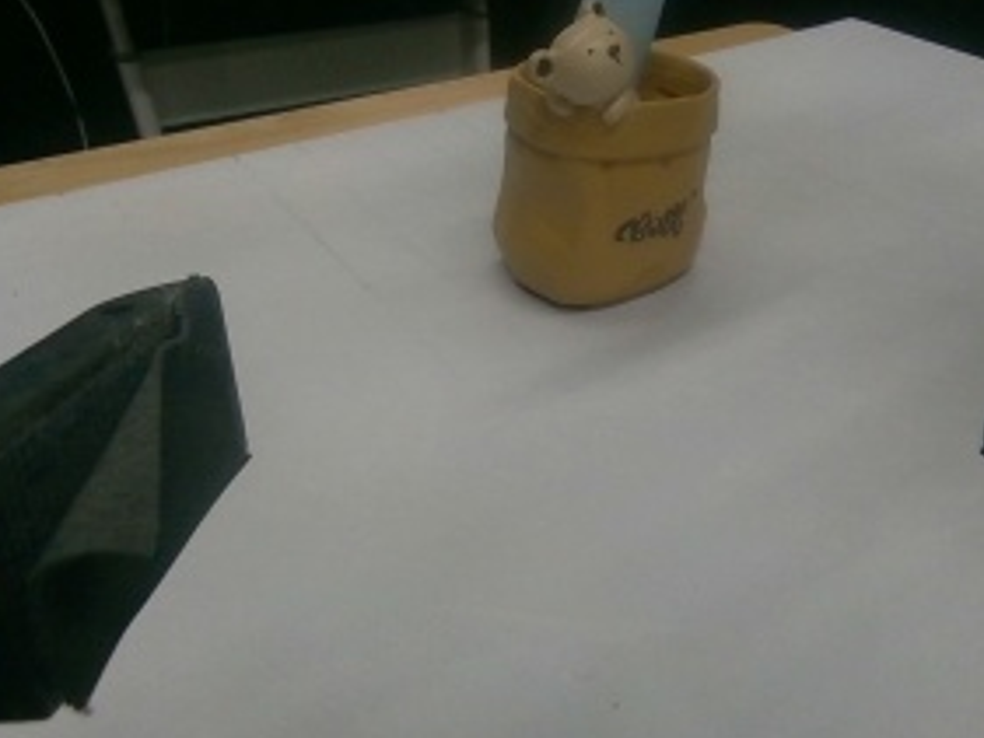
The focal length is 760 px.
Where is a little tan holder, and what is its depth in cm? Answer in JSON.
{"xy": [600, 215], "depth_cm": 26.7}
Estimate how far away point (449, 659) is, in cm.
17.6
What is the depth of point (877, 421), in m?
0.248
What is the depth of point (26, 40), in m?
1.344
